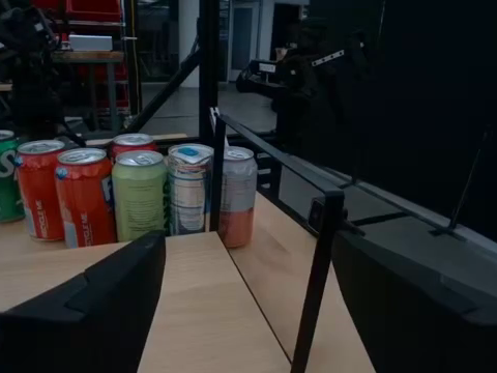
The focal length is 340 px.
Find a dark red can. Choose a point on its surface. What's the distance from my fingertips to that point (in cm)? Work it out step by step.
Where the fingertips would meet: pixel (253, 248), depth ≈ 11.0 cm
Dark red can: pixel (133, 141), depth ≈ 45.8 cm
Forward = object depth - fingertip depth = 45.8 - 11.0 = 34.8 cm
Right of the fingertips ≈ -13.2 cm
Down from the fingertips ≈ -8.5 cm
Distance = sqrt(forward^2 + right^2 + down^2) = sqrt(34.8^2 + (-13.2)^2 + (-8.5)^2) = 38.2 cm
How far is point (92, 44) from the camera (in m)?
2.50
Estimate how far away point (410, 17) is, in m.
2.16
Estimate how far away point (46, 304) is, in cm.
6.1
